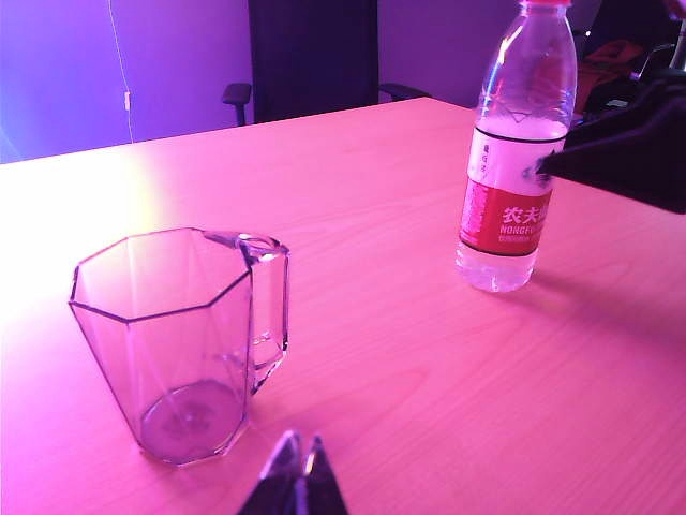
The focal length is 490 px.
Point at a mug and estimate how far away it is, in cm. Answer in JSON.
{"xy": [177, 334], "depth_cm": 20.5}
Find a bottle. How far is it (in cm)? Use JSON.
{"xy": [515, 161], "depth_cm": 33.5}
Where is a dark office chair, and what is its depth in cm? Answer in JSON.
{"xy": [312, 55], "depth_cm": 172.3}
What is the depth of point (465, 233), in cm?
39.0
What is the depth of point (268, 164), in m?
0.646
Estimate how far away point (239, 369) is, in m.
0.242
